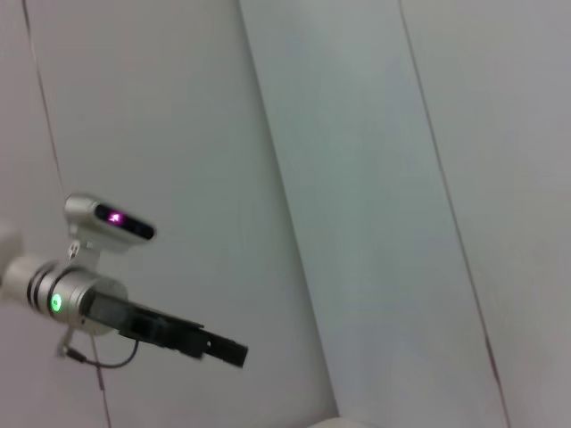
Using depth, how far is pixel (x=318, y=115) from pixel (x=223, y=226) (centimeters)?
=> Around 25.5 cm.
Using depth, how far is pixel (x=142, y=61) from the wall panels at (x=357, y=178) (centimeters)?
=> Around 41.0 cm.
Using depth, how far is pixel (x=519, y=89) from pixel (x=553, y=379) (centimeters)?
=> Around 28.5 cm.
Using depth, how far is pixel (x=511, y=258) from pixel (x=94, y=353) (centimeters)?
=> Around 60.3 cm.
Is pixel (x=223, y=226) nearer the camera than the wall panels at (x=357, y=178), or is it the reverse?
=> The wall panels at (x=357, y=178).
